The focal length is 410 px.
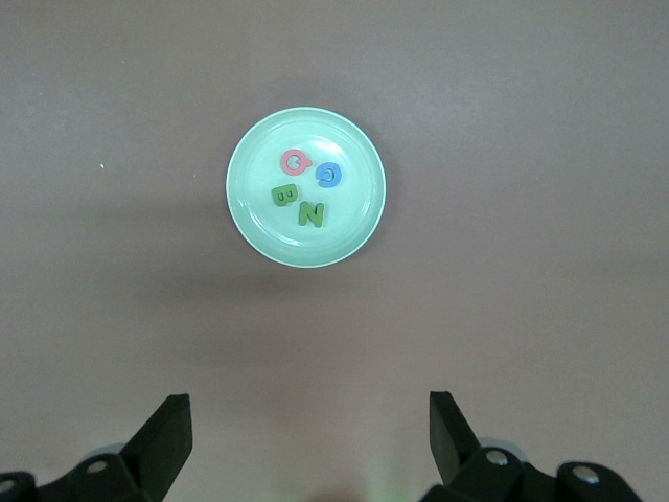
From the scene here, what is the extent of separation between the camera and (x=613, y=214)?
53.1cm

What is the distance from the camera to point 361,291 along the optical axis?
559 mm

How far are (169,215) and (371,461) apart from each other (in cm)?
47.5

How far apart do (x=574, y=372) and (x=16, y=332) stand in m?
0.813

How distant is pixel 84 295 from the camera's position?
1.849ft

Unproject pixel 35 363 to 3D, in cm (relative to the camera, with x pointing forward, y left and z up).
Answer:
(59.0, 44.5, -16.3)

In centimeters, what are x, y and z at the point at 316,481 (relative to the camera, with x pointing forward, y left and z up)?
(63.8, 3.3, -36.3)

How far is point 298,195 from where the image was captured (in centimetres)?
52.4

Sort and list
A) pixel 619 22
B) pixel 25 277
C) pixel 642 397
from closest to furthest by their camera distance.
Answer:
pixel 619 22, pixel 25 277, pixel 642 397

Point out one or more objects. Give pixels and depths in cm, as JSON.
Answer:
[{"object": "mint plate", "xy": [335, 246], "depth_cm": 53.1}]

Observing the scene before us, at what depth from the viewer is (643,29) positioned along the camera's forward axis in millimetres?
477

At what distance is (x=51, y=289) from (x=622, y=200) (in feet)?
2.575

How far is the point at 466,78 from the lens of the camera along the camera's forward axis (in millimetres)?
492

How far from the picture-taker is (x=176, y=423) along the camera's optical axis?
0.135m

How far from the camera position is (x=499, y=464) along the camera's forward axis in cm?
10.0

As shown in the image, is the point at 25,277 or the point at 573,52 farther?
the point at 25,277

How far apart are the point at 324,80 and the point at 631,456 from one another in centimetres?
72.0

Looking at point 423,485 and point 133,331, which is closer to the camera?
point 133,331
